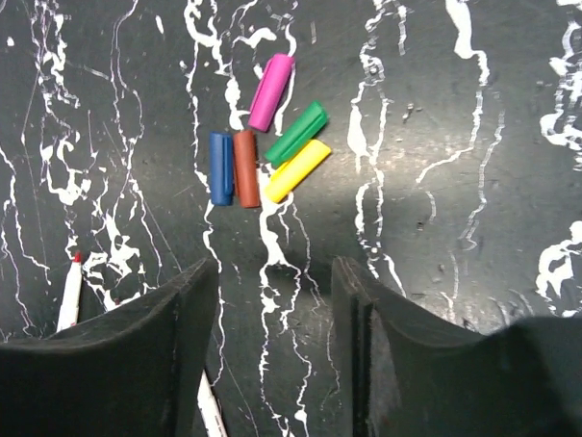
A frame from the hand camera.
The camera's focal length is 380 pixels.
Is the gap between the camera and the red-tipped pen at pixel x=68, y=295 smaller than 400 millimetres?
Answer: yes
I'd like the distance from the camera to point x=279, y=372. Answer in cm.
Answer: 22.3
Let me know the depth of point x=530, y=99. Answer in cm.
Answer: 19.1
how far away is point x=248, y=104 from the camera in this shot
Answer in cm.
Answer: 21.7
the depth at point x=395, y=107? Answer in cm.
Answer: 20.3
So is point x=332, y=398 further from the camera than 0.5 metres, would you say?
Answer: no
